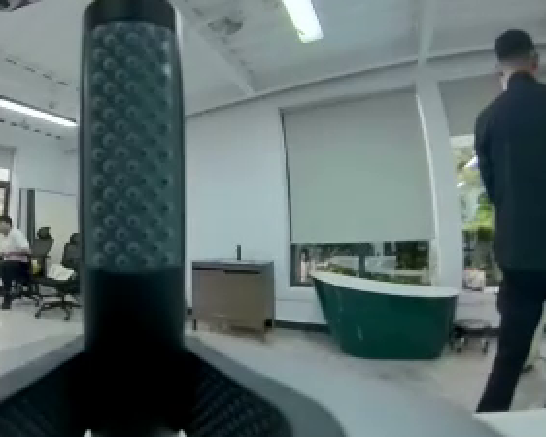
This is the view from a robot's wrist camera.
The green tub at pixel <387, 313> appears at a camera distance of 2.4 m.
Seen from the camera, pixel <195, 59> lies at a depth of 2.7 m.
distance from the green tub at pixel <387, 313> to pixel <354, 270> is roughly 0.9 m
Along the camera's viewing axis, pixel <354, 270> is 3.4 m out.
